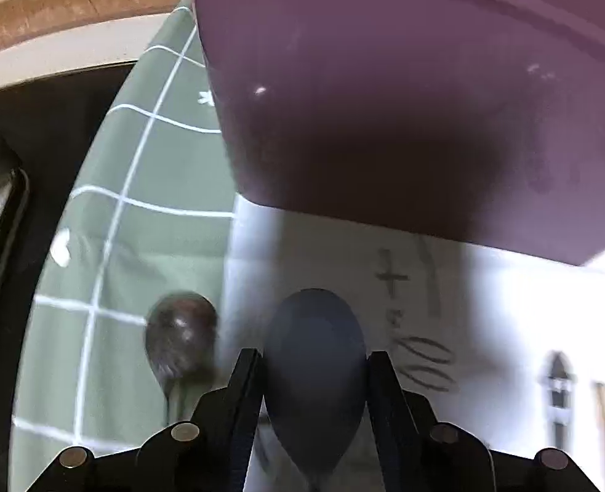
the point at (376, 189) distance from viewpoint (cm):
12.7
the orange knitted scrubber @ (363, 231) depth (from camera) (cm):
Not in frame
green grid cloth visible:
Yes
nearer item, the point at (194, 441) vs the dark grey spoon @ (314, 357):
point at (194, 441)
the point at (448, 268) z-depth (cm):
14.3
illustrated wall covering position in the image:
No illustrated wall covering visible
